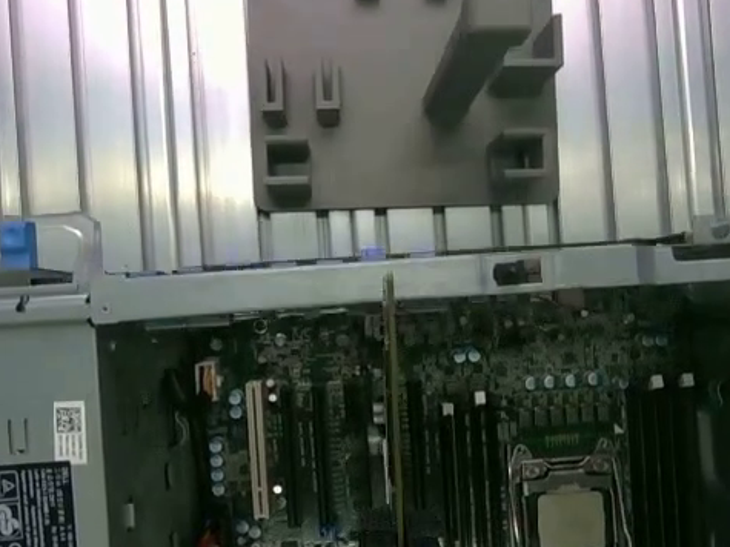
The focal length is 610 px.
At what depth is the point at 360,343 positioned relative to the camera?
1.295 feet

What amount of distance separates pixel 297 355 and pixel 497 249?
15.2 centimetres

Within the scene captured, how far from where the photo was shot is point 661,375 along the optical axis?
0.395m

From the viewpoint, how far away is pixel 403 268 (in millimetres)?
247

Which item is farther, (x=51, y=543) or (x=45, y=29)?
(x=45, y=29)

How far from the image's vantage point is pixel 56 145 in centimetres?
41.2

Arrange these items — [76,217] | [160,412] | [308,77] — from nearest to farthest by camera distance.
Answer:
1. [76,217]
2. [160,412]
3. [308,77]

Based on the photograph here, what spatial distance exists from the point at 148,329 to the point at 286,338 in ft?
0.349

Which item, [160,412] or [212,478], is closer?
[160,412]

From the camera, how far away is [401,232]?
41.8 cm

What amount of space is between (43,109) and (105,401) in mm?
257

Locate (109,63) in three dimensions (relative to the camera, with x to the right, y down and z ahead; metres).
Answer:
(-0.174, -0.143, 0.417)

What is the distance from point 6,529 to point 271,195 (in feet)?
0.811

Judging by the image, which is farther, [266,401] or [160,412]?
[266,401]

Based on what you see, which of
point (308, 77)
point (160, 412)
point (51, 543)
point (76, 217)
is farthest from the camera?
point (308, 77)

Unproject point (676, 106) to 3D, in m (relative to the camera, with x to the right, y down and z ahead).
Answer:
(0.219, -0.117, 0.432)

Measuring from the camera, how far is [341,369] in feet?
1.289

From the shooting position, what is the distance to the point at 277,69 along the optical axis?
0.393 m

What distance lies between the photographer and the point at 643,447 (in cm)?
39.6

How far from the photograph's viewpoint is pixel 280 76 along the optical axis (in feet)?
1.291

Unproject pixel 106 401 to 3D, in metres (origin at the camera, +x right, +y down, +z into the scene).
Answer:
(-0.108, 0.054, 0.251)

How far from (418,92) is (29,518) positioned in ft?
1.093

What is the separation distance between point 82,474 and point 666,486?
35.4cm
